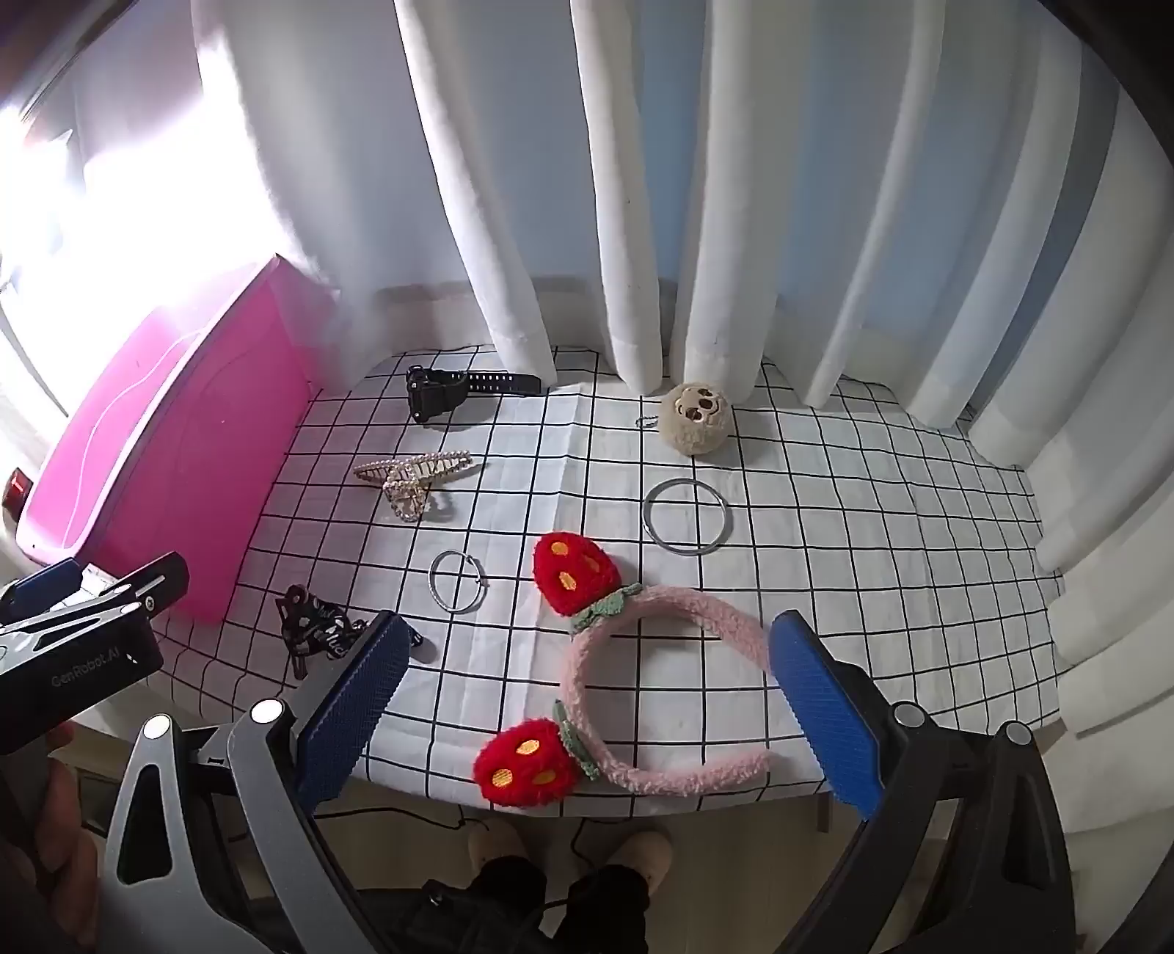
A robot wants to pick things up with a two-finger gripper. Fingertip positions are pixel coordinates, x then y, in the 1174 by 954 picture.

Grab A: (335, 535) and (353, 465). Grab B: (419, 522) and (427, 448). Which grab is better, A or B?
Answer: B

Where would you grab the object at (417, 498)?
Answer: [[404, 453], [417, 522]]

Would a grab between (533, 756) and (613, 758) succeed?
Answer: No

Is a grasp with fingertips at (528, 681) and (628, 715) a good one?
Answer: Yes

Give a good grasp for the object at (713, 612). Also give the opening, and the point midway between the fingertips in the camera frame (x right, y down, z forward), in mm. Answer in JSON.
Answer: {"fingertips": [[536, 619], [608, 668]], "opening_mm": 63, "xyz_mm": [-12, 100, 308]}

